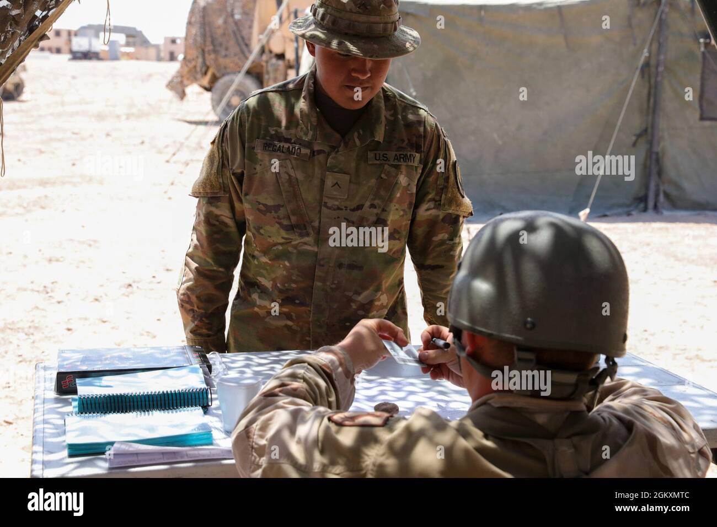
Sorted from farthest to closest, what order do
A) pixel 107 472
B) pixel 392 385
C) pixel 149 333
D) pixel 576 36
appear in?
pixel 576 36
pixel 149 333
pixel 392 385
pixel 107 472

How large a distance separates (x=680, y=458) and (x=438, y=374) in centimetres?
77

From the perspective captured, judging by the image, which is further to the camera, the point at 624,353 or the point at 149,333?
the point at 149,333

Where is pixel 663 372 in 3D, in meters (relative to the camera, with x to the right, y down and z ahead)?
(0.97, 0.35, 2.72)

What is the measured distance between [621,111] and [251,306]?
8251 mm

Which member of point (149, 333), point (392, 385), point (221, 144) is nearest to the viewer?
point (392, 385)

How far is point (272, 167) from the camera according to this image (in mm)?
3006

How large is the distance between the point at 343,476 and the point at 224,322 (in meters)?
1.83

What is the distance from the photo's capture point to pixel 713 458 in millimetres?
2416

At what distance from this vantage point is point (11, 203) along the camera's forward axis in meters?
10.5

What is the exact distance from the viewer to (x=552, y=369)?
1.50 m

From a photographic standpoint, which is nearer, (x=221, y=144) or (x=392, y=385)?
(x=392, y=385)

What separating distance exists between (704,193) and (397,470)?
10131 millimetres

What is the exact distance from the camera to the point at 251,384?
211 cm

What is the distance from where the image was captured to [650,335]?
631 cm

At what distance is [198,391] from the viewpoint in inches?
90.4

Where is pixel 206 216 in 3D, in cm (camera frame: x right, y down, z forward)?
(-54, -17, 303)

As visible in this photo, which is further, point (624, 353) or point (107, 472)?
point (107, 472)

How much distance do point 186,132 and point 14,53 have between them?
1567 centimetres

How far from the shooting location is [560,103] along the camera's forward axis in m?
10.2

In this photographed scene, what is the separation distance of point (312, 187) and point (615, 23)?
8122 mm

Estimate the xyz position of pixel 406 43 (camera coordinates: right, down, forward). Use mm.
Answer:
(163, -751, 2910)

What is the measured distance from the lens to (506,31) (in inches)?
393
